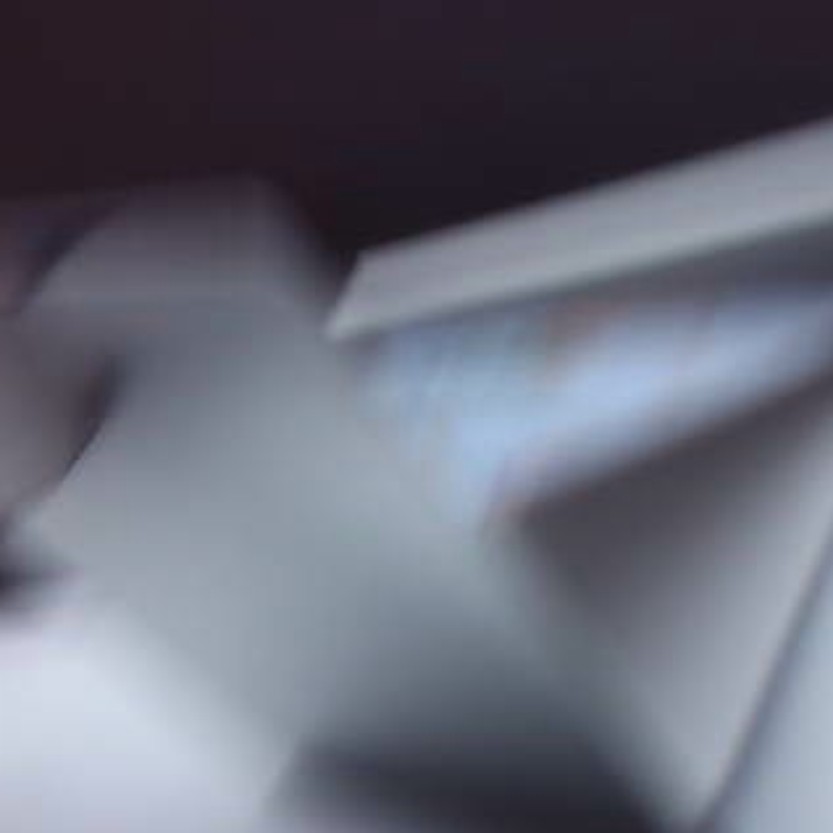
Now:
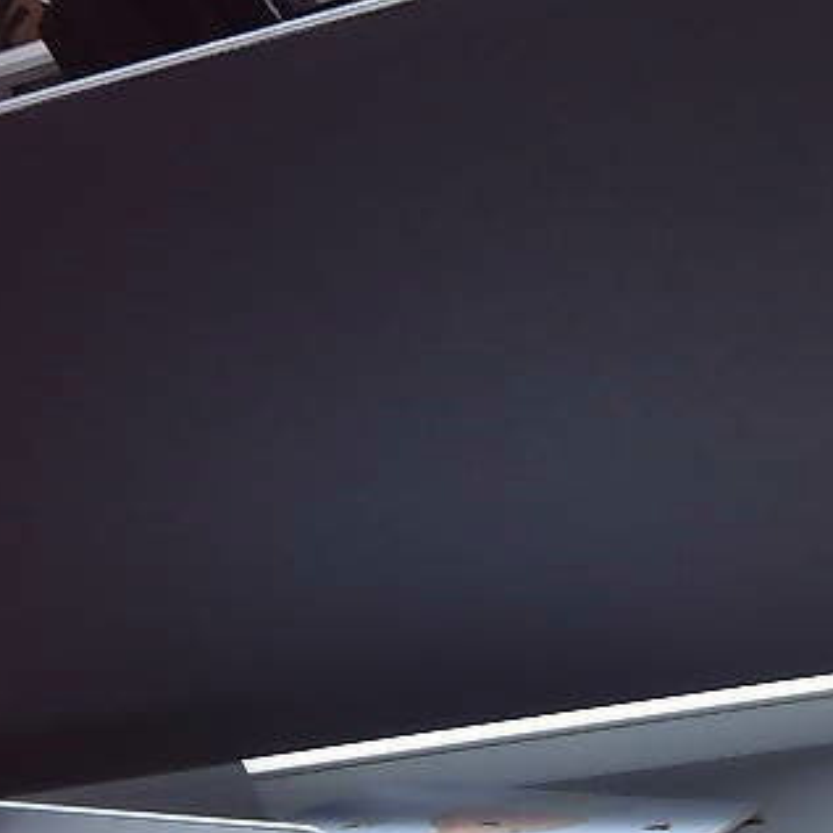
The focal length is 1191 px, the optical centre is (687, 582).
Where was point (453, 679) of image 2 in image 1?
[560, 141]
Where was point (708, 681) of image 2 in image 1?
out of view
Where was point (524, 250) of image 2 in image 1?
out of view
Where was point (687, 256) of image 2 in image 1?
out of view
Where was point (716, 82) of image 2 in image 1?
out of view
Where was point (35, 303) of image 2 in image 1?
out of view
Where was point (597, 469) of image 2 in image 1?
out of view
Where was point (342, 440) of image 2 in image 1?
out of view
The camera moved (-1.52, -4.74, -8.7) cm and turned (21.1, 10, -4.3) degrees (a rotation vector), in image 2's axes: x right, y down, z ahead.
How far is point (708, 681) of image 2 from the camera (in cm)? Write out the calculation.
In image 1: out of view, so can't triangulate
Depth ≈ 56.0 cm
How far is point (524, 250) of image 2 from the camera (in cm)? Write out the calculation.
In image 1: out of view, so can't triangulate
Depth ≈ 42.5 cm
